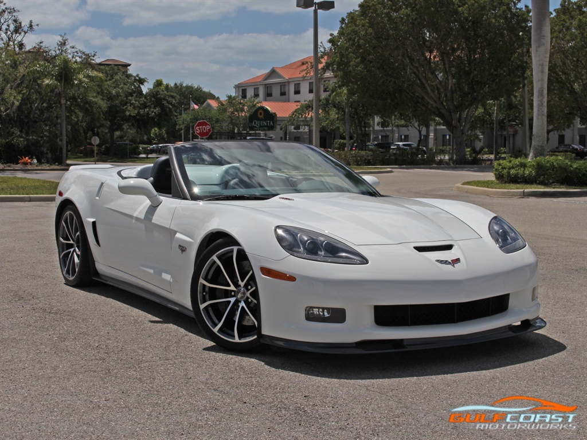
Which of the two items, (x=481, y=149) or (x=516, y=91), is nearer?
(x=516, y=91)

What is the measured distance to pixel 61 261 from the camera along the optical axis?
6.38m

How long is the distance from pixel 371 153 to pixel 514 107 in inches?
1136

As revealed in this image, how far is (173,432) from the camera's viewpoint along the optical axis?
9.77ft

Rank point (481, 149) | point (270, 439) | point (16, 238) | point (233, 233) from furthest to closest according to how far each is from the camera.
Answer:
point (481, 149), point (16, 238), point (233, 233), point (270, 439)

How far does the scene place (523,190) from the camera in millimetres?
17125

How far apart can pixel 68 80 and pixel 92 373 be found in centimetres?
3844

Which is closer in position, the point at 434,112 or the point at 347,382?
the point at 347,382

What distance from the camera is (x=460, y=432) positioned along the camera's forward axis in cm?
297

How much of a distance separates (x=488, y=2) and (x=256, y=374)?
37219 mm

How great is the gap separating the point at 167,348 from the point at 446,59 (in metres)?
37.8

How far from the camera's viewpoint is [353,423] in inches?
120

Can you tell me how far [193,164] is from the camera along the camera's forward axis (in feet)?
17.0

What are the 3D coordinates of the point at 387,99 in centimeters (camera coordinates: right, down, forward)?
(577, -739, 4219)

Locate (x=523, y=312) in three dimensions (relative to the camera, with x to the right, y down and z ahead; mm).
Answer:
(1388, 558, 4133)

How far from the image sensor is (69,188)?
636 cm

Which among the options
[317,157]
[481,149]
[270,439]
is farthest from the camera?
[481,149]

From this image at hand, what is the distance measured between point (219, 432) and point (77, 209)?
3693mm

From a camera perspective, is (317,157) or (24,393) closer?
(24,393)

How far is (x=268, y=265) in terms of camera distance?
386 centimetres

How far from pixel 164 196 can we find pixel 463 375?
2.54 meters

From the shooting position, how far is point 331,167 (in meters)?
5.52

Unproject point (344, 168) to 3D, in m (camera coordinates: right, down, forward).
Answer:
(0.42, -0.42, 5.63)
